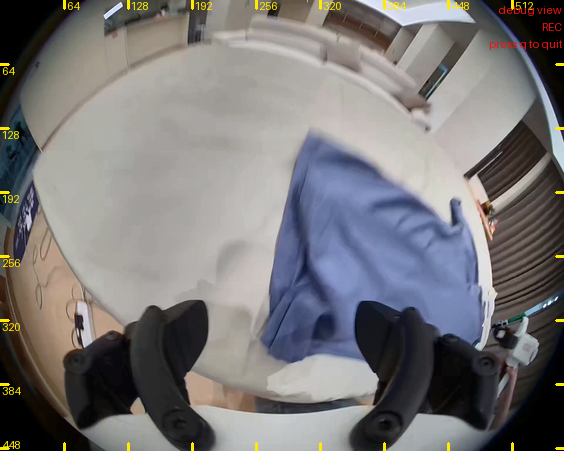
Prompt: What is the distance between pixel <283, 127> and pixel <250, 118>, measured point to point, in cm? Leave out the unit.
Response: 8

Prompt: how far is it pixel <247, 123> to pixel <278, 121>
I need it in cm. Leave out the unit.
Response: 8

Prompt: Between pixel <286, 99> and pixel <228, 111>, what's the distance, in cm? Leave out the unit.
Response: 22

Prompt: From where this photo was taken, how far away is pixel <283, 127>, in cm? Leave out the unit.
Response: 34

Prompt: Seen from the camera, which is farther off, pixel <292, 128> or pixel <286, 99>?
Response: pixel <286, 99>

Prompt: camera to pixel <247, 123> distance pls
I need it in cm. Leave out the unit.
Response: 31

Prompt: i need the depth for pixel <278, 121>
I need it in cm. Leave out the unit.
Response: 34

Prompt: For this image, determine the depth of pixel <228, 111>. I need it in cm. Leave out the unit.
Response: 32

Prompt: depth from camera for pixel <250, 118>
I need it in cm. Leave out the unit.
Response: 33

